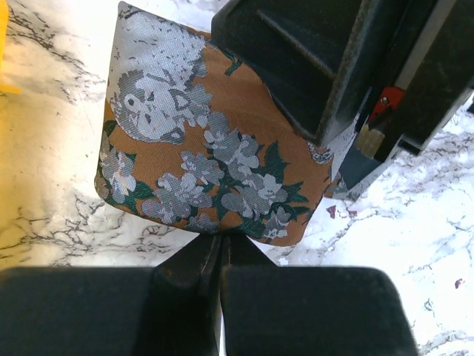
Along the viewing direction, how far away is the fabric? about 10.1 cm
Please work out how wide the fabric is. about 8.5 cm
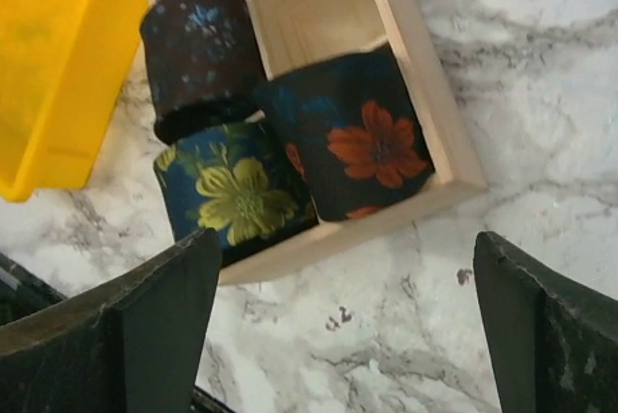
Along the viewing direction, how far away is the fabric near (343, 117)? about 22.4 cm
